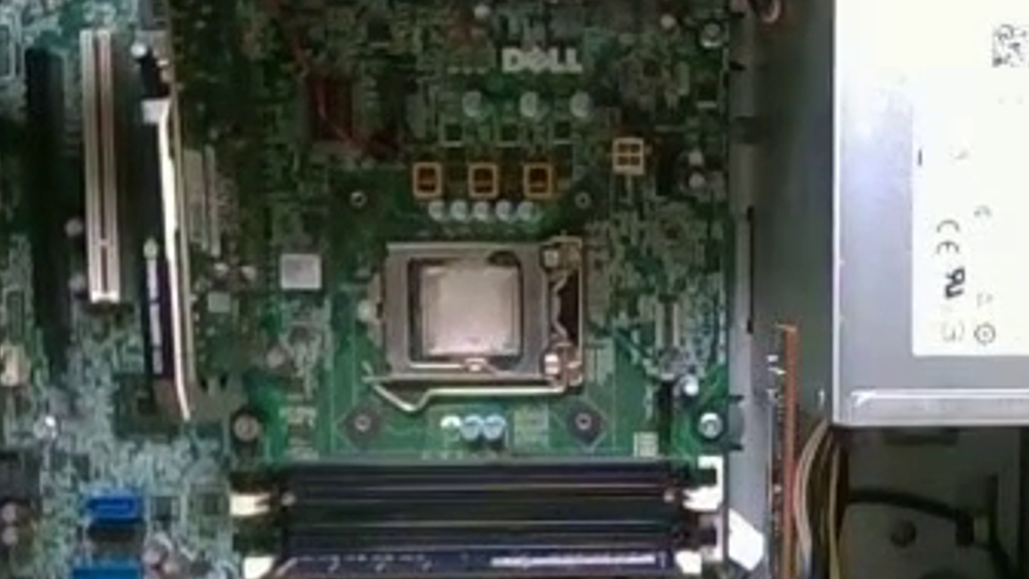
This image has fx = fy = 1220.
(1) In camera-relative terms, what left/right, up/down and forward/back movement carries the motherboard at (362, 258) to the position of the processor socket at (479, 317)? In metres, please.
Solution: 0.040 m right / 0.020 m down / 0.001 m back
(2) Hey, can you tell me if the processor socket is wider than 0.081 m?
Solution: no
